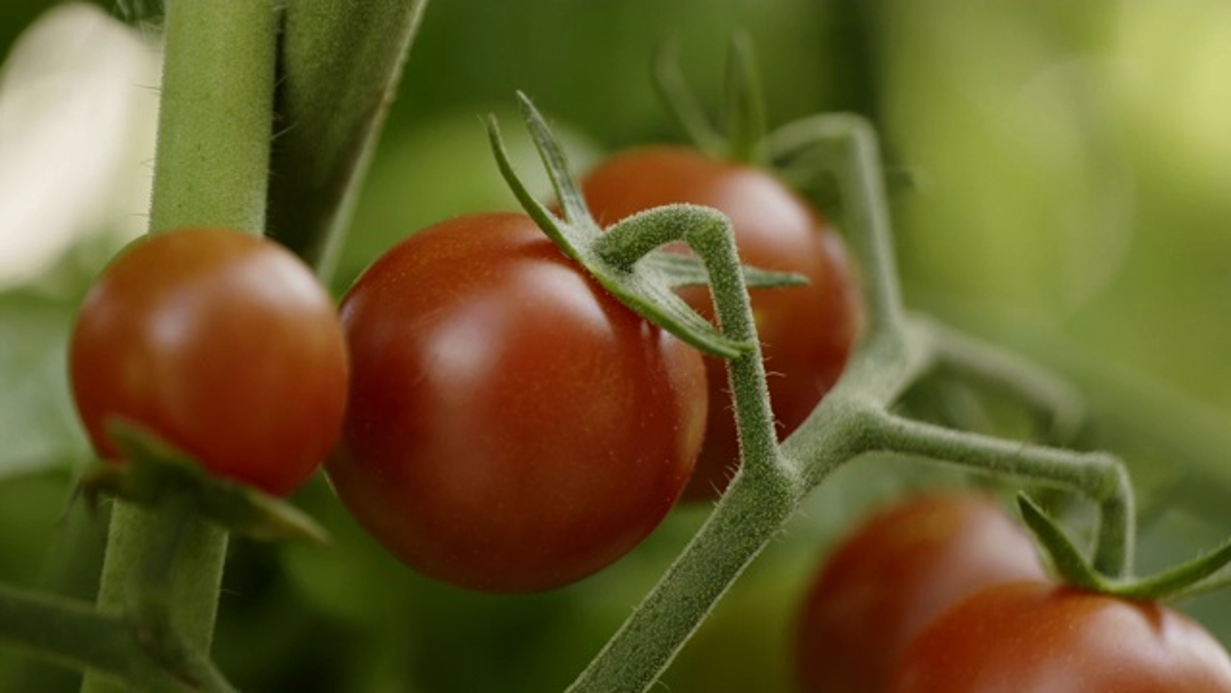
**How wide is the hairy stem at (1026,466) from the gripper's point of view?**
about 0.3 cm

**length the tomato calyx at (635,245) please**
about 2.3 cm

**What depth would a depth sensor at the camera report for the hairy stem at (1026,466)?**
about 18.6 cm

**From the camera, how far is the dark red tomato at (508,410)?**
about 16.5 cm

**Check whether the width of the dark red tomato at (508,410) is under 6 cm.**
yep

